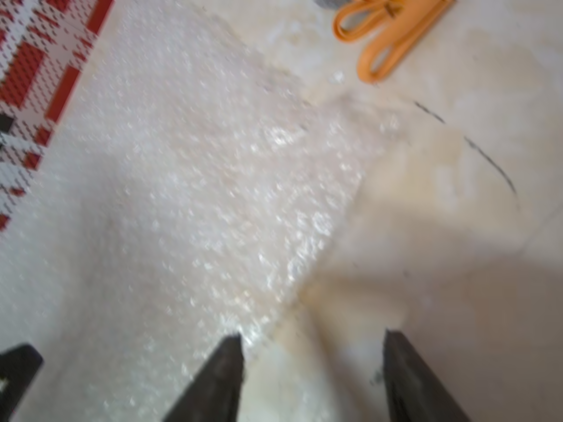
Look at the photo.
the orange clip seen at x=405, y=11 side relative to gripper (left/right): right
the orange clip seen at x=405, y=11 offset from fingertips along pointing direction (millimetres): 74
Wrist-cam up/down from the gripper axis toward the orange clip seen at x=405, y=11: up
